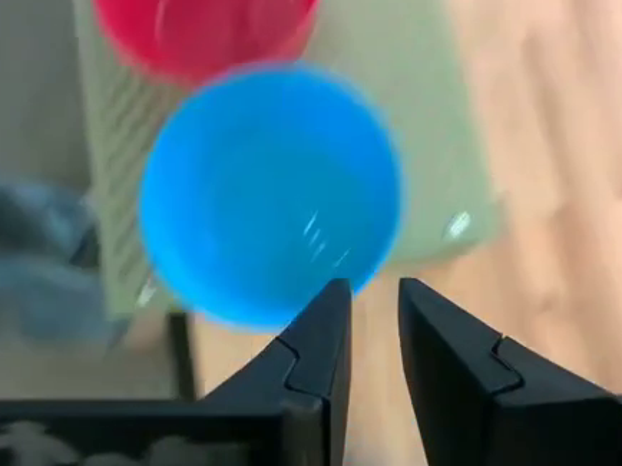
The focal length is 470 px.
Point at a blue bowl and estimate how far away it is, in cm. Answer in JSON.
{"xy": [271, 205], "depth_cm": 23.9}
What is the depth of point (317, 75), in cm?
20.7
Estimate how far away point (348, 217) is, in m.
0.230
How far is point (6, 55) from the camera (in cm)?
136.6
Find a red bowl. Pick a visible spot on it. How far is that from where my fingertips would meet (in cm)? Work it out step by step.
Where the fingertips would meet: pixel (386, 303), depth ~ 10.9 cm
Red bowl: pixel (194, 20), depth ~ 27.2 cm
Forward = object depth - fingertip depth = 27.2 - 10.9 = 16.3 cm
Right of the fingertips ~ -9.6 cm
Down from the fingertips ~ -13.7 cm
Total distance = sqrt(forward**2 + right**2 + down**2) = sqrt(16.3**2 + (-9.6)**2 + (-13.7)**2) = 23.4 cm
